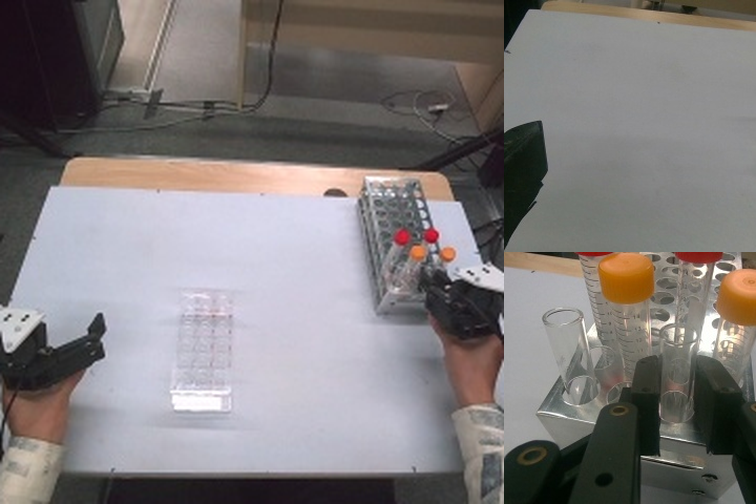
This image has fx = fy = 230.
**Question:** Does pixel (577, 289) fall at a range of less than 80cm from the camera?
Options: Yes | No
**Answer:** Yes

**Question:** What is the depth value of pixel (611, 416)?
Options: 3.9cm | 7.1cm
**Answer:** 7.1cm

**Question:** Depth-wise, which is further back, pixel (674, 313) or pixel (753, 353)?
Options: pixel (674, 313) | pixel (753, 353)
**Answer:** pixel (753, 353)

